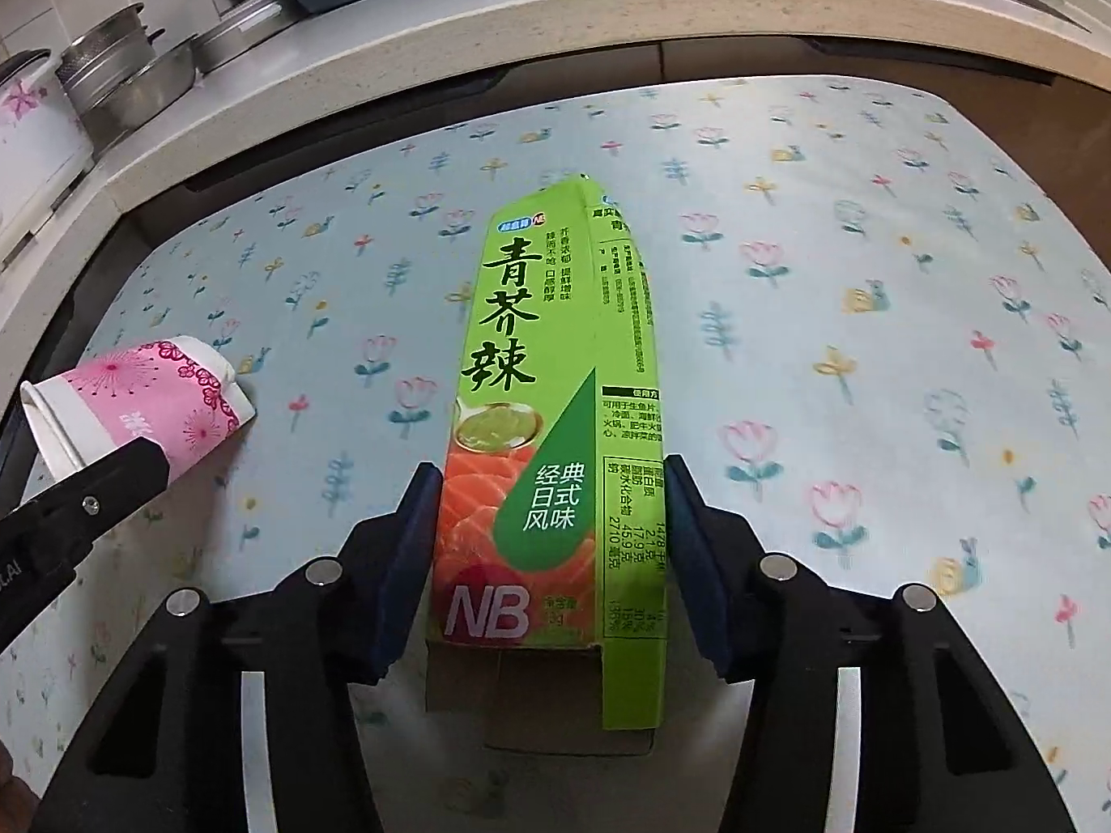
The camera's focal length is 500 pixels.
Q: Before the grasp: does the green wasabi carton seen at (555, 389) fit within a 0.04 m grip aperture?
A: no
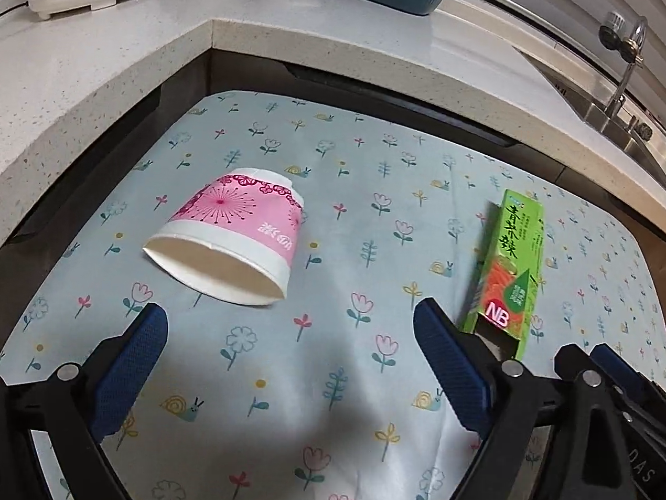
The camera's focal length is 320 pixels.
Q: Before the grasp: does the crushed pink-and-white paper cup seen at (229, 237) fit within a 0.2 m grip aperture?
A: yes
